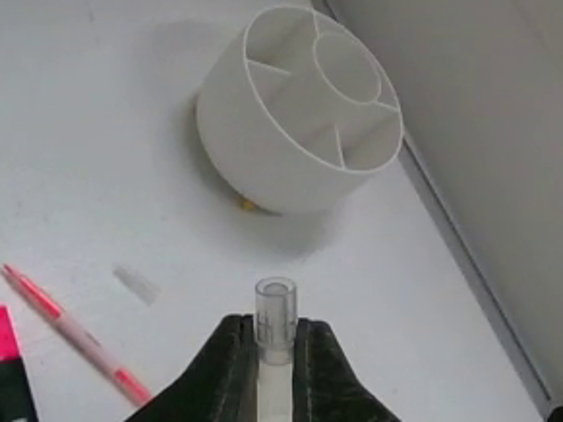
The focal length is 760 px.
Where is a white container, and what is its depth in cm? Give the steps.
Pixel: (298, 109)
Endpoints: (228, 46), (362, 180)
Size in pixels = √((362 - 228)² + (180 - 46)²) = 190 px
True size ≈ 13.6 cm
Distance = focal length × true size / size in pixels = 760 × 13.6 / 190 = 54.4 cm
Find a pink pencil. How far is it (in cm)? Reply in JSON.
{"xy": [97, 355], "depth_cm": 46.7}
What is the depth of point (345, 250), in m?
0.647
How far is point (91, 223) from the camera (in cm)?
50.9
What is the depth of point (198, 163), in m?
0.587
